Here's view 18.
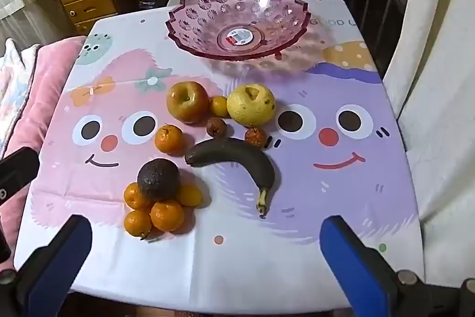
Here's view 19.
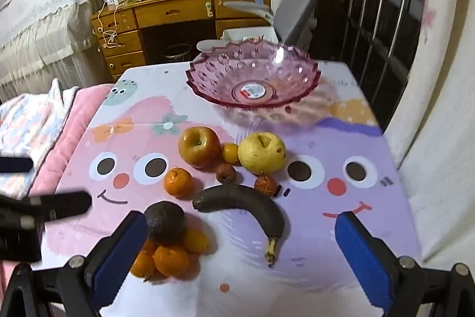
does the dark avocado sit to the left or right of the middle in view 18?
Left.
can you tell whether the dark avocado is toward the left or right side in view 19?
Left.
